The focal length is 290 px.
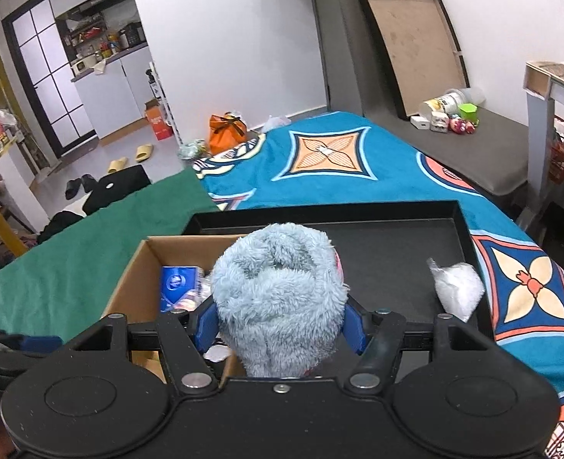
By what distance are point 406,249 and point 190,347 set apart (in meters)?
0.307

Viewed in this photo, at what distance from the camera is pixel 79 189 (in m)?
1.603

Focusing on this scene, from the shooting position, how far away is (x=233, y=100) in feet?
4.510

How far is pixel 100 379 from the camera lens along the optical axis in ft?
0.161

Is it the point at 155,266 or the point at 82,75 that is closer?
the point at 155,266

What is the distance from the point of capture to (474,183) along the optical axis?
0.411m

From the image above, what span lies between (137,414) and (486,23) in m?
0.948

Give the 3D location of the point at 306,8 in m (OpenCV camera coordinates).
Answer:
(0.129, -1.130, 1.150)

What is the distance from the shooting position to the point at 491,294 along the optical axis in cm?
25.3

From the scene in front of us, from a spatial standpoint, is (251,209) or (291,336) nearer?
(291,336)

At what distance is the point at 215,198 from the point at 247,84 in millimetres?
1099

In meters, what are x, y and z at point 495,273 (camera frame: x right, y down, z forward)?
(0.251, 0.052, 0.266)

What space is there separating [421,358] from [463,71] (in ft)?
2.786

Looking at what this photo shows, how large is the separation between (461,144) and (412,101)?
175mm

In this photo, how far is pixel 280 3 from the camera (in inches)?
43.20

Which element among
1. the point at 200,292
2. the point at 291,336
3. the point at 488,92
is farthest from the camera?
the point at 488,92

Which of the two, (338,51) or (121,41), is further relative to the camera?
(121,41)

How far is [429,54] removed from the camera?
2.000ft

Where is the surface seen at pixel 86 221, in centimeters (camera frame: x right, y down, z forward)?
(-42.4, -1.6, 52.0)

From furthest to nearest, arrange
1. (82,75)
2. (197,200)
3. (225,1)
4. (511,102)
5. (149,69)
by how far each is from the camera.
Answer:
(82,75), (149,69), (225,1), (511,102), (197,200)

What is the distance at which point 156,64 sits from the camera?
1154 millimetres

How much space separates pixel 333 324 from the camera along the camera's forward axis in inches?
4.39

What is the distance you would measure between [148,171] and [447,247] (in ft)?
5.214
